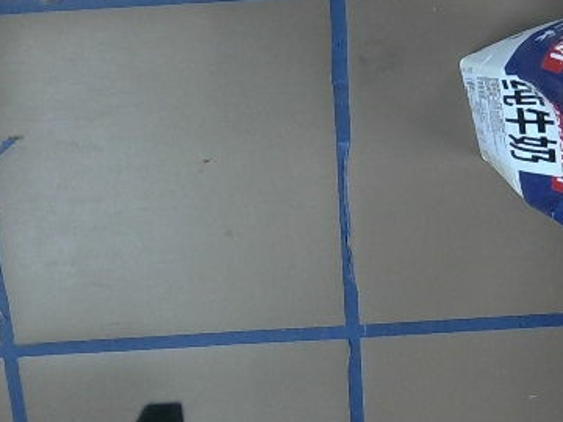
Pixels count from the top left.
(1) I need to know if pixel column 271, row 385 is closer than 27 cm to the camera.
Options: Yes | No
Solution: No
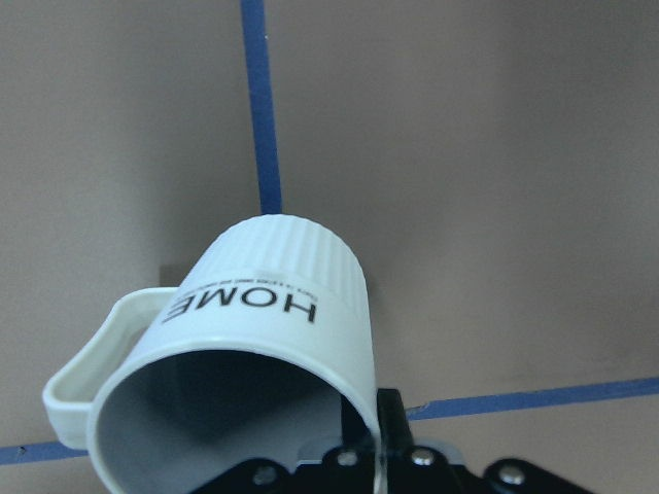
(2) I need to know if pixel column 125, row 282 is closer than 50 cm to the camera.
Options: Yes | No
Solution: Yes
